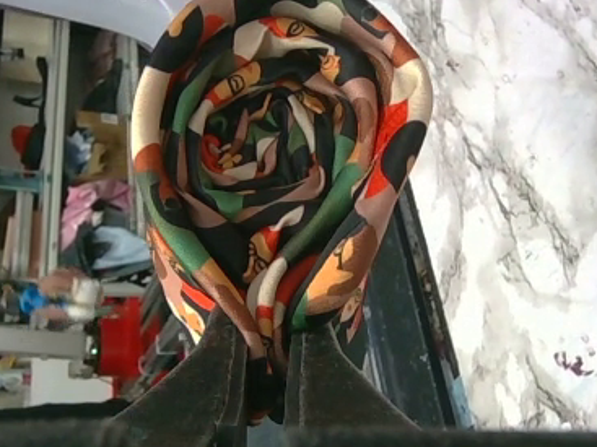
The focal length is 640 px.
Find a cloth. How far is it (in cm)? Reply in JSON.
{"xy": [282, 106], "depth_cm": 14.2}
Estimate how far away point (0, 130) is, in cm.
246.4
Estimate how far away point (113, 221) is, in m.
2.242
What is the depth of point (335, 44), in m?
0.132
